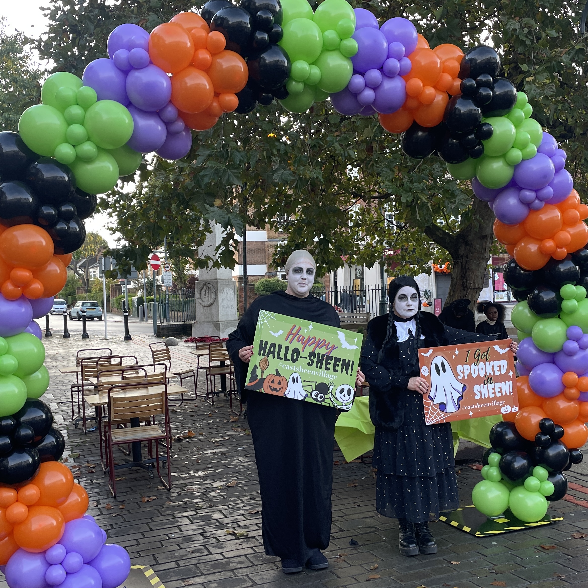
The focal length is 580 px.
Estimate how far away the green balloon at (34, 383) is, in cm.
319.5
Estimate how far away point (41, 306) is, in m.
3.256
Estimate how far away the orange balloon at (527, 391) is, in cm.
455.9
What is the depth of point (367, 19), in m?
3.779
